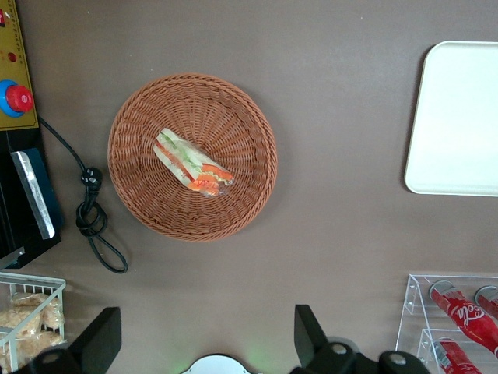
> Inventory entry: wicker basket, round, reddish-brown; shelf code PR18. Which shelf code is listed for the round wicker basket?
Shelf code PR18.
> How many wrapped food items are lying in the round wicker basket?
Just one.
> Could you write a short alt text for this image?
Overhead view of a wrapped food item in a round woven basket, with a white tray, a dark appliance and red bottles around it.
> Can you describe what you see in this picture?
A grey-brown surface holds a round wicker basket with a wrapped food item in it, a white tray, a dark appliance with a coiled black cord, a white wire basket of packaged items and a clear container of red Coca-Cola bottles, with my dark gripper fingers at the bottom edge.
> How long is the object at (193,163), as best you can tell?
0.144 m
